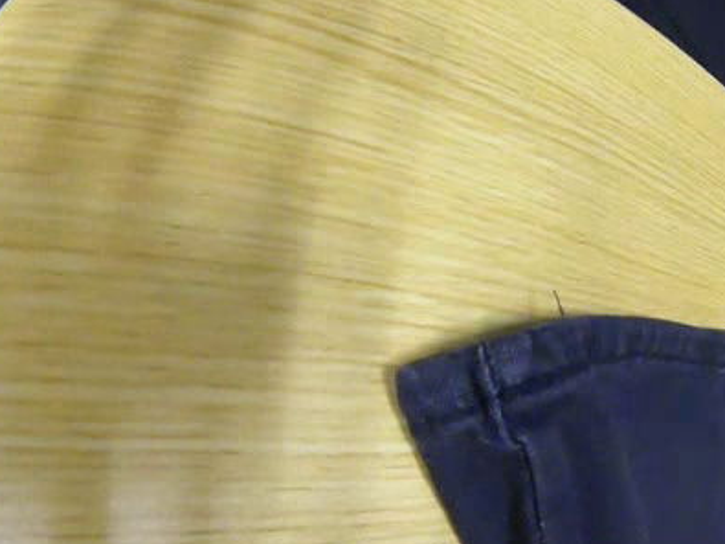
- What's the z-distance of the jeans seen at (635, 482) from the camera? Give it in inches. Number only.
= 5.7
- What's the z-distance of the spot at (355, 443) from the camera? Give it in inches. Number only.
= 4.4
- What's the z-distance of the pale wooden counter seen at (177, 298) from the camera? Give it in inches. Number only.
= 4.1
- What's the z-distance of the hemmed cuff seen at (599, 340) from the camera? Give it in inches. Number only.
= 5.8
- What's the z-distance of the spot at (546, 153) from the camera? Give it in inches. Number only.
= 6.4
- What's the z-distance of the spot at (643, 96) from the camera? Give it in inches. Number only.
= 7.9
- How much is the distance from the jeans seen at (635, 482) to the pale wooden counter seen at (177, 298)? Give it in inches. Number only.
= 5.3
